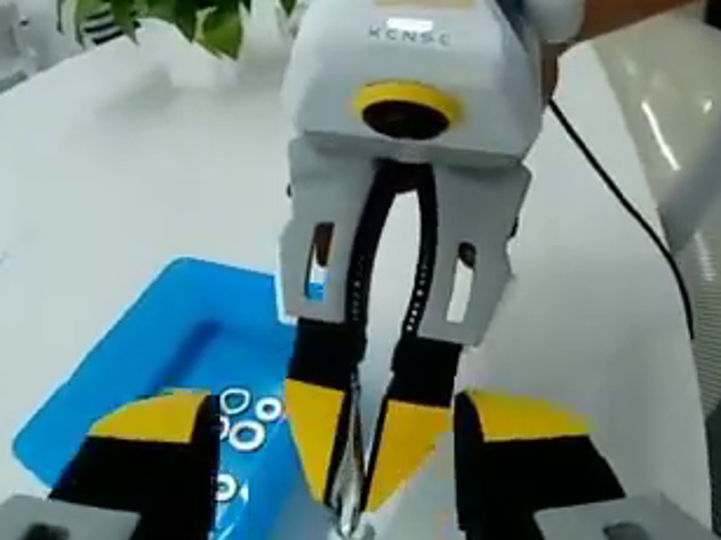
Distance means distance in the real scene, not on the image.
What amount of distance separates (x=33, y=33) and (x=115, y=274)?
289.1cm

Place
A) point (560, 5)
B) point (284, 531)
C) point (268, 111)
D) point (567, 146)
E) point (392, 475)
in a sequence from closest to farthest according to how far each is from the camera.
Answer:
point (560, 5) < point (392, 475) < point (284, 531) < point (567, 146) < point (268, 111)

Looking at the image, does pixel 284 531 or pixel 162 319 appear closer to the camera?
pixel 284 531

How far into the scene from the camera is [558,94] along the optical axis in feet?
1.99

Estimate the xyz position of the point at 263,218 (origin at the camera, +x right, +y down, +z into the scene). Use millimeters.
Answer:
(-85, -44, 426)

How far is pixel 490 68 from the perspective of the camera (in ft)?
0.34

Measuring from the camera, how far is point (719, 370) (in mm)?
291

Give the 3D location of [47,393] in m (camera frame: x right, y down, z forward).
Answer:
(-0.203, 0.093, 0.276)

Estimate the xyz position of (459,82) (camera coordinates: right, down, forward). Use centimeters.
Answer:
(2.3, -4.2, 10.6)

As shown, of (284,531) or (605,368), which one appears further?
(605,368)

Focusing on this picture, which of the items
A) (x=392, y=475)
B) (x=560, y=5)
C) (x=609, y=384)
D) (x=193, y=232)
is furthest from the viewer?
(x=193, y=232)

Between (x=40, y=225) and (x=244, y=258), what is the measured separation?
24.1 centimetres

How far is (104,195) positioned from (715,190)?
23.25 inches

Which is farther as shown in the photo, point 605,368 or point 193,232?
point 193,232

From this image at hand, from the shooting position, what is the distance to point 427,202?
0.17 meters

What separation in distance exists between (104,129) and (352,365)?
617mm

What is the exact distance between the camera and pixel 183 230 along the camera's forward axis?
41.7cm

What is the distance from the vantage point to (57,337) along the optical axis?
0.32 metres

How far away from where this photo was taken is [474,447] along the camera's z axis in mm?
95

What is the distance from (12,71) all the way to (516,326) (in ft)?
8.49

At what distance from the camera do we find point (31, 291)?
1.163 feet

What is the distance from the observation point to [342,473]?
166 mm

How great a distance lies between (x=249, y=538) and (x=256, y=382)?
11.0 centimetres
